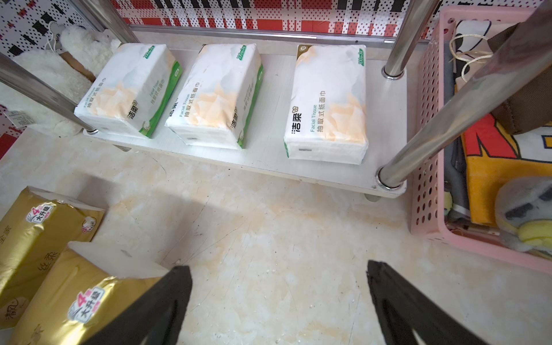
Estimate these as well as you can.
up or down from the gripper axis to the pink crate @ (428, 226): down
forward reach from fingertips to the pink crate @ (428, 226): 11.0 centimetres
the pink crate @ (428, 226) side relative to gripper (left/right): right
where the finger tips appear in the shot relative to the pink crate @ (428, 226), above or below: below
